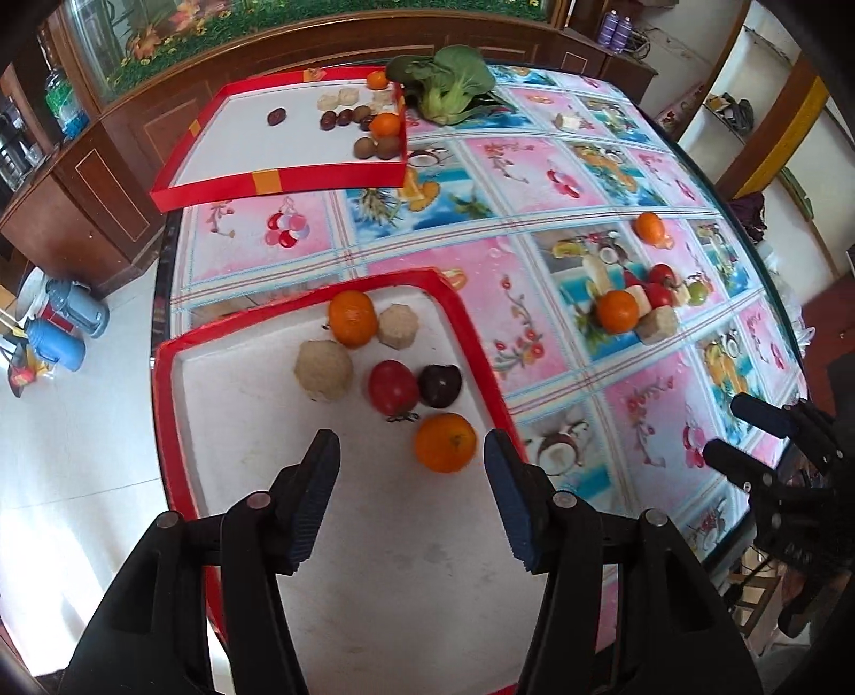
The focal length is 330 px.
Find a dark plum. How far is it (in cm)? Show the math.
Position in the image: (441, 386)
Endpoints: (418, 386), (462, 386)
Size in the image = 462 − 418 = 44 px
Physical size ≈ 2.7 cm
Depth = focal length × physical size / size in the image = 330 × 2.7 / 44 = 20.3 cm
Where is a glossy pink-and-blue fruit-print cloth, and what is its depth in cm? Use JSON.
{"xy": [535, 176], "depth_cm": 30.2}
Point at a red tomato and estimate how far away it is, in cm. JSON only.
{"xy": [392, 388], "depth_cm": 18.4}
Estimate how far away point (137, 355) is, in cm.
96.7
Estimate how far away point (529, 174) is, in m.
0.302
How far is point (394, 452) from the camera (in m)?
0.195
